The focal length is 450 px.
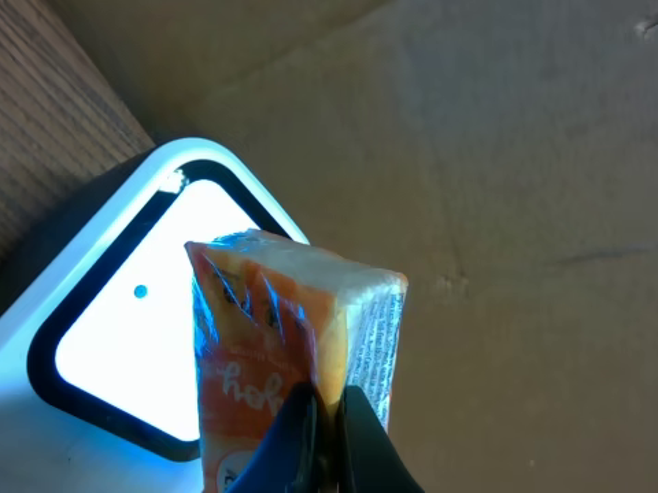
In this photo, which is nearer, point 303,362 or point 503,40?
point 303,362

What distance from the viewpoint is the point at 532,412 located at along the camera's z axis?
29.0cm

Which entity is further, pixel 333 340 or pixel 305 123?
pixel 305 123

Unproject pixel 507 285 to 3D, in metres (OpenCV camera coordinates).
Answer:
(0.095, 0.021, 0.234)

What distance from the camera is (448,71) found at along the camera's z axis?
17.8 centimetres

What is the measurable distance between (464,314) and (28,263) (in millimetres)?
211

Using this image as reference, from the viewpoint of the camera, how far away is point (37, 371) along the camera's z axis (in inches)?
4.33

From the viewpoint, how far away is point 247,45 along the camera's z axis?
0.650 feet

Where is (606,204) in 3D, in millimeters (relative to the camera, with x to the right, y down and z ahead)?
(121, -18, 191)

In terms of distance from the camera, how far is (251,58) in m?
0.201

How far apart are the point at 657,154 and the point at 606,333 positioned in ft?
0.342

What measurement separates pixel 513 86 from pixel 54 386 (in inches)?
7.26

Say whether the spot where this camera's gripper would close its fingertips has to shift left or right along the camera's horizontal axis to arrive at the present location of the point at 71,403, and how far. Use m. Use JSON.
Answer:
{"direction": "left", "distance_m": 0.068}

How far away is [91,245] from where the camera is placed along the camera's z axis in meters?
0.118

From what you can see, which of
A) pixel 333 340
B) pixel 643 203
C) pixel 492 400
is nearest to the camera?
pixel 333 340

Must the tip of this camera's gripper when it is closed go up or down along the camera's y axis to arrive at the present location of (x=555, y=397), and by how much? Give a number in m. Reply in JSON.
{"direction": "down", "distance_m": 0.060}

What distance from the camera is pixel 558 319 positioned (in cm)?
23.7

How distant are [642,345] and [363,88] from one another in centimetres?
19.6

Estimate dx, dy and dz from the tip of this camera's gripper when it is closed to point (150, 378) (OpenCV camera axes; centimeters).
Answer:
(-5.3, 0.4, 3.6)

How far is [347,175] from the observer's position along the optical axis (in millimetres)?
224

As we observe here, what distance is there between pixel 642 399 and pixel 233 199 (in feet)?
0.848

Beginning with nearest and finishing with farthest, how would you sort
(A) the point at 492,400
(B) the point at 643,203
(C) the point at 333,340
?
(C) the point at 333,340 < (B) the point at 643,203 < (A) the point at 492,400

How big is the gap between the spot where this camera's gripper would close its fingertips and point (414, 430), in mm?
281

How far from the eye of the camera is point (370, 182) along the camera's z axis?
0.730ft

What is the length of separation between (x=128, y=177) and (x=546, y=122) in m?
0.157

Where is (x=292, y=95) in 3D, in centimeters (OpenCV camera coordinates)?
(-1.7, -7.0, 20.6)

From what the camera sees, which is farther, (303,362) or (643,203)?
(643,203)
